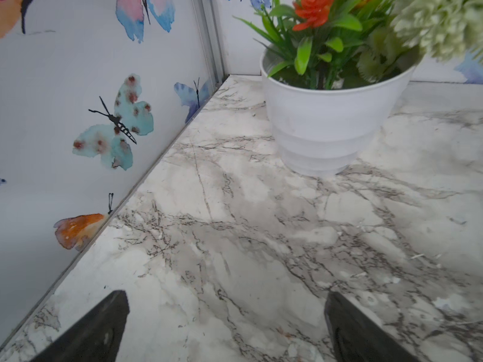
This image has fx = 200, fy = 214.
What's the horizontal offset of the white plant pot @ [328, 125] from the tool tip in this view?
Right by 0.089 m.

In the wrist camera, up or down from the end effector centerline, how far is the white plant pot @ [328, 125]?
Up by 0.053 m.

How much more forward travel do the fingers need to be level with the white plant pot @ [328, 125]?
Approx. 0.111 m.

